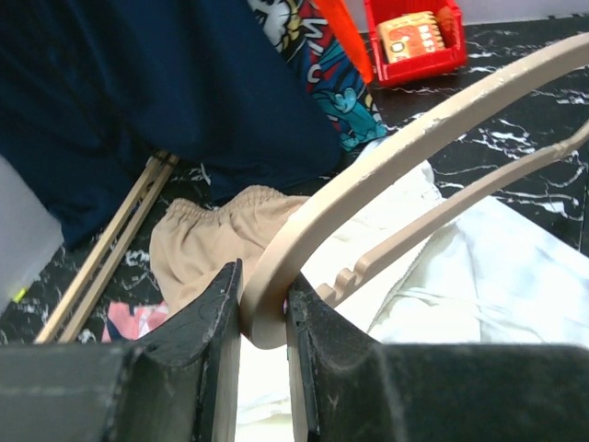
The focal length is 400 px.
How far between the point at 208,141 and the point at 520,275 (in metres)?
0.41

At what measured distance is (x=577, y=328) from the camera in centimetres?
32.9

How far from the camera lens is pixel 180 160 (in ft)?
2.21

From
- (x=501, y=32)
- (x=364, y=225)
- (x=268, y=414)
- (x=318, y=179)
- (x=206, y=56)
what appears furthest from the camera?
(x=501, y=32)

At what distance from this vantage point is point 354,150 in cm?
56.8

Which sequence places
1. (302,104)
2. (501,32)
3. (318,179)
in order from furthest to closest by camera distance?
(501,32) → (318,179) → (302,104)

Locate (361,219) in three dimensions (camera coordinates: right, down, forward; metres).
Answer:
(0.065, -0.001, 0.396)

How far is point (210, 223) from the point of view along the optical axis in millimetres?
521

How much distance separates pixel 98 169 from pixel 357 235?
1.461 feet

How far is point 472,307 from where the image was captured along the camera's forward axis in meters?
0.36

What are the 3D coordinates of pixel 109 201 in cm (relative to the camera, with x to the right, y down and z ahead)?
(-30.6, -3.3, 63.7)

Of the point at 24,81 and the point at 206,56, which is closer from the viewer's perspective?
the point at 206,56

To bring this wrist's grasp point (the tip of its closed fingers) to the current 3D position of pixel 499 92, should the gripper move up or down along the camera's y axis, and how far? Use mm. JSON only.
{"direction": "up", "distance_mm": 58}

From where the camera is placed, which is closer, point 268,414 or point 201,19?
point 268,414

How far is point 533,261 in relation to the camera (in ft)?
1.31

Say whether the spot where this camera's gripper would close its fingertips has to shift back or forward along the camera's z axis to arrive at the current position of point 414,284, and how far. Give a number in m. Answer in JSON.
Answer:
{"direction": "forward", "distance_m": 0.234}

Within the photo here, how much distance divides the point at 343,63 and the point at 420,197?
0.21 metres

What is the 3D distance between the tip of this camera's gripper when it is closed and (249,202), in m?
0.37

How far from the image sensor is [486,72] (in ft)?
1.92

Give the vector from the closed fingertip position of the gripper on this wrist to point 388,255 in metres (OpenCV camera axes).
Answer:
(0.057, -0.002, 0.048)

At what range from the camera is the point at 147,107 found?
0.51 m

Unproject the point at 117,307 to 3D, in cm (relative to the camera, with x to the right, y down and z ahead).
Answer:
(-22.6, 11.0, 49.1)

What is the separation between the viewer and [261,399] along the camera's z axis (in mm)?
315

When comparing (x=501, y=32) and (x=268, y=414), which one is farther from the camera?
(x=501, y=32)

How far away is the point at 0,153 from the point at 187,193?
28.2 cm

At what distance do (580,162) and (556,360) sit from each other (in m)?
0.52

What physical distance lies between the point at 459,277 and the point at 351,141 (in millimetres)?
261
